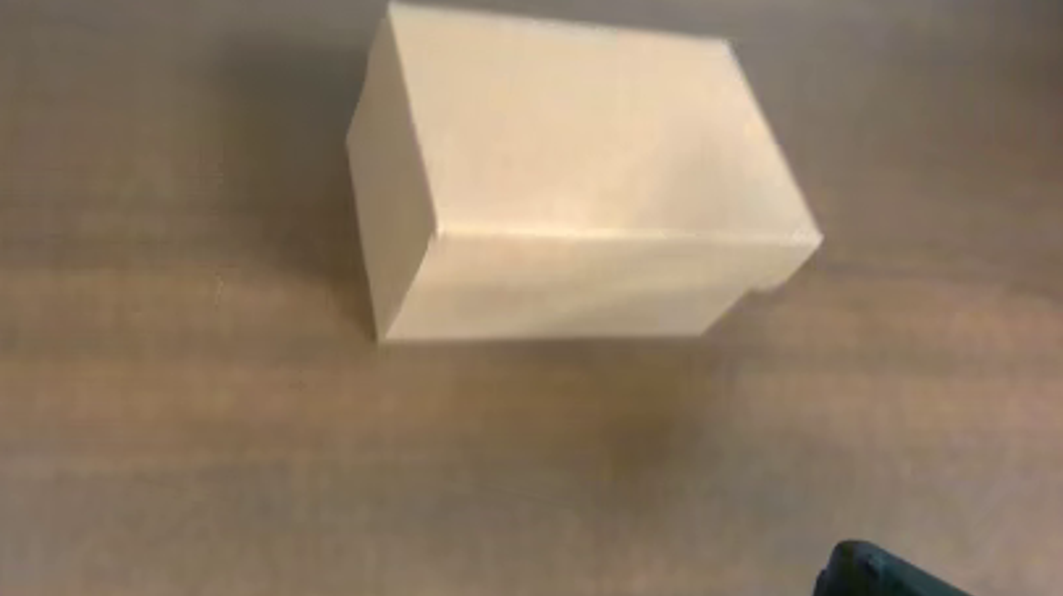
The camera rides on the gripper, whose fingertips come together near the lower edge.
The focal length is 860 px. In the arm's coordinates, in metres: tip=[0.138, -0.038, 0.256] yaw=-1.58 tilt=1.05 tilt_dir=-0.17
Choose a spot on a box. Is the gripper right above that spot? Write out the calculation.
Box: at (578, 200)
Where the gripper would land: below the picture
Gap right in the picture ≈ 0.125 m
Gap up in the picture ≈ 0.209 m
Picture right, in the arm's axes = (cos(yaw), sin(yaw)) = (cos(-1.58), sin(-1.58)) = (-0.009, -1.000)
Picture up, in the arm's axes = (-sin(yaw), cos(yaw)) = (1.000, -0.009)
Move = gap right × picture right + gap up × picture up = 0.125 × (-0.009, -1.000) + 0.209 × (1.000, -0.009) = (0.208, -0.127) m
Target = tip + move = (0.138, -0.038) + (0.208, -0.127) = (0.346, -0.165) m
Distance to move = √(0.208² + (-0.127)²) = 0.244 m
Lined up (within 0.02 m)? 0.244 ≥ 0.02, so no
